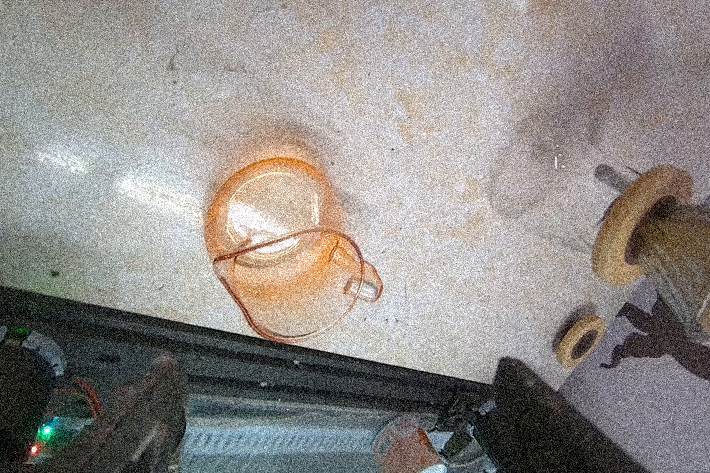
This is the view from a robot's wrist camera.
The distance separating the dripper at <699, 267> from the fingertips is 25.8cm.
